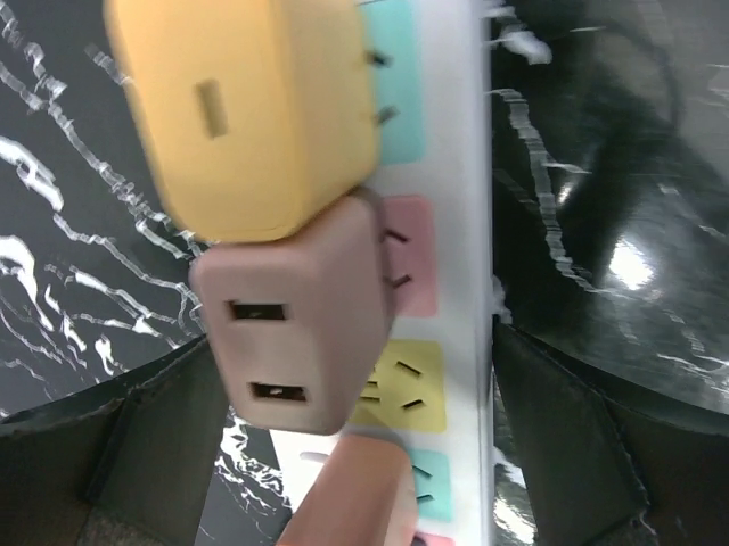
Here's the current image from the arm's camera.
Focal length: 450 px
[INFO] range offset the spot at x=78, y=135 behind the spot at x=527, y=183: 3.9 cm.
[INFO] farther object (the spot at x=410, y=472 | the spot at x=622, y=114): The spot at x=410, y=472.
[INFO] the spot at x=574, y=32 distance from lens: 10.9 cm.
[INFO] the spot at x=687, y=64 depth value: 10.6 cm.
